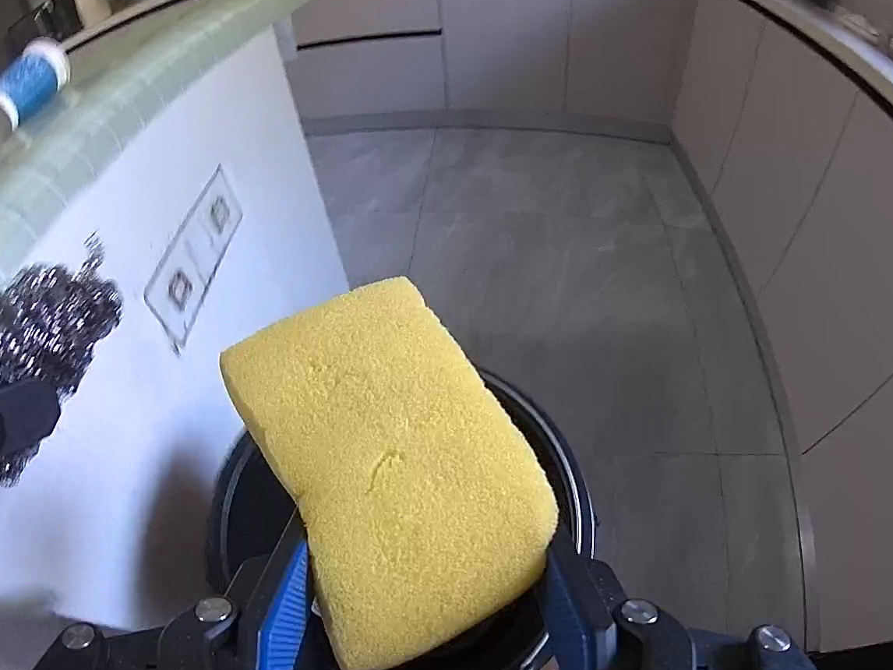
- true width of the sponge: 5.5 cm
- sensor-to-sponge distance: 10.8 cm
